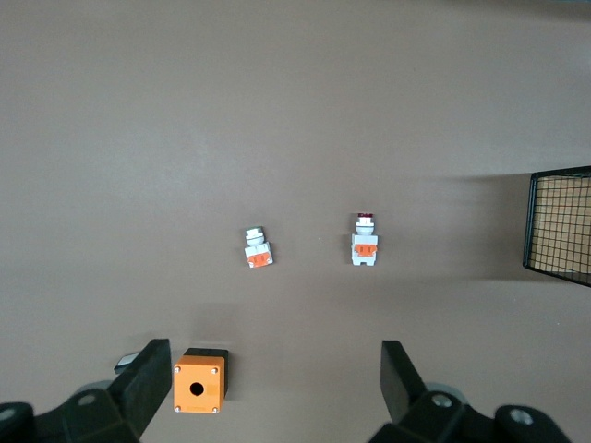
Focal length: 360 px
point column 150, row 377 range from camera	5.2 in
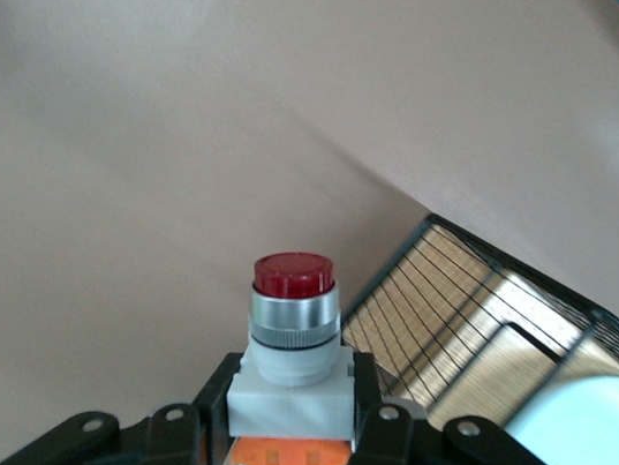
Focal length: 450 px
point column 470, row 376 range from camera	10.6 in
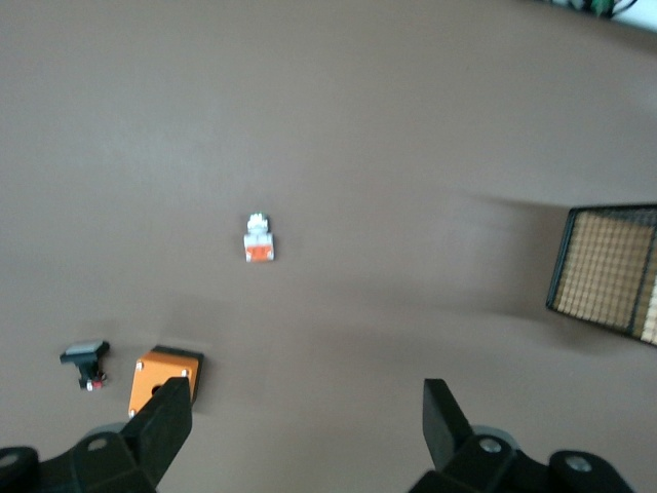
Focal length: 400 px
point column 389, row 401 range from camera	23.5 in
